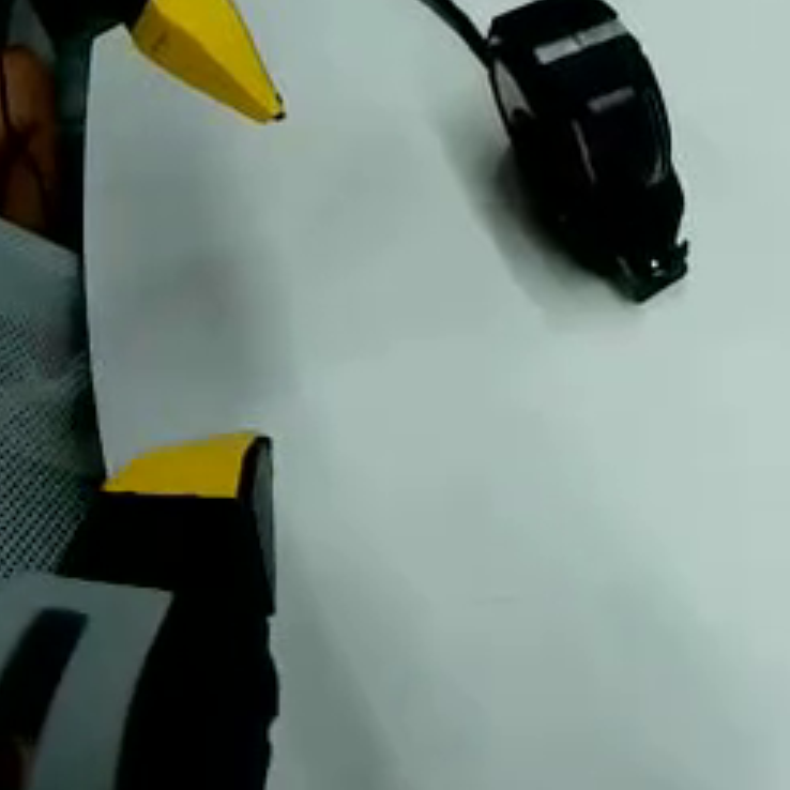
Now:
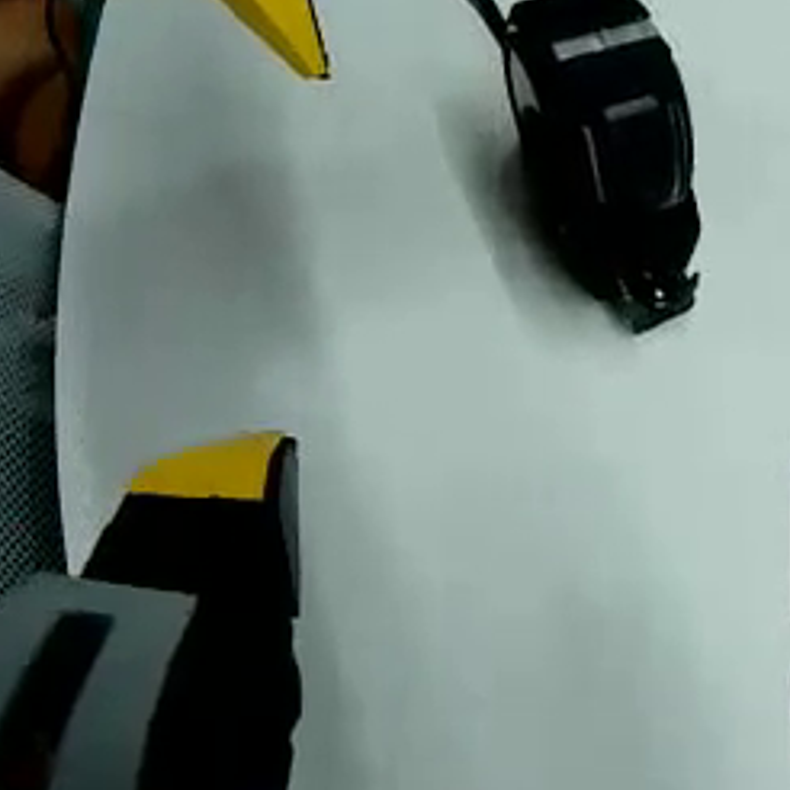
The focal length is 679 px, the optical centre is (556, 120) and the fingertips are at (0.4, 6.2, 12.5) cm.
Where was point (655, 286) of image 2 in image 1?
[650, 258]
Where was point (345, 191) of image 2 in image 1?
[344, 208]
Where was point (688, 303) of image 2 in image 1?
[682, 270]
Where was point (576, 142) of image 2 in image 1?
[566, 136]
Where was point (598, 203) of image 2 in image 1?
[592, 187]
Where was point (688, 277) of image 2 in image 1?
[679, 246]
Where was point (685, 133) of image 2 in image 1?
[661, 116]
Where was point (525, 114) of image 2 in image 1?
[514, 116]
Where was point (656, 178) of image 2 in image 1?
[641, 158]
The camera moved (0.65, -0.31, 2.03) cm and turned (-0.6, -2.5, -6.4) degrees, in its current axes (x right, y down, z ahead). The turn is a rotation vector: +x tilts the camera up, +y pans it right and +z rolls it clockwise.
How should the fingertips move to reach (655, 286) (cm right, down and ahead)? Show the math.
In image 1: (650, 258)
Lens distortion: small
With the camera's turn undone = (650, 258) rotated by (0.6, 2.5, 6.4) degrees = (664, 263)
Parallax in y = 263 - 286 = -23 px
Pixels from centre = 263 - 120 = 143 px
Depth = (focal length × move down - pixels from centre × move ahead) / parallax = (679 × (-0.31) - 143 × 2.03) / (-23) = (-210.49 - 290.29) / (-23) = -500.78 / (-23) = 21.8 cm
Right of the camera ≈ 3.3 cm
Down from the camera ≈ 5.5 cm
From the fingertips = (right, down, depth) - fingertips = (3.3, 5.5, 21.8) - (0.4, 6.2, 12.5) = (2.9, -0.7, 9.3) cm
Between the fingers? no
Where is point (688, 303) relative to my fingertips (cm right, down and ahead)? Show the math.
In image 1: (682, 270)
Lens distortion: small
With the camera's turn undone = (682, 270) rotated by (0.6, 2.5, 6.4) degrees = (695, 279)
Parallax in y = 279 - 303 = -24 px
Pixels from centre = 279 - 120 = 159 px
Depth = (focal length × move down - pixels from centre × move ahead) / parallax = (679 × (-0.31) - 159 × 2.03) / (-24) = (-210.49 - 322.77) / (-24) = -533.26 / (-24) = 22.2 cm
Right of the camera ≈ 4.5 cm
Down from the camera ≈ 6.2 cm
From the fingertips = (right, down, depth) - fingertips = (4.5, 6.2, 22.2) - (0.4, 6.2, 12.5) = (4.1, 0.0, 9.7) cm
Between the fingers? no
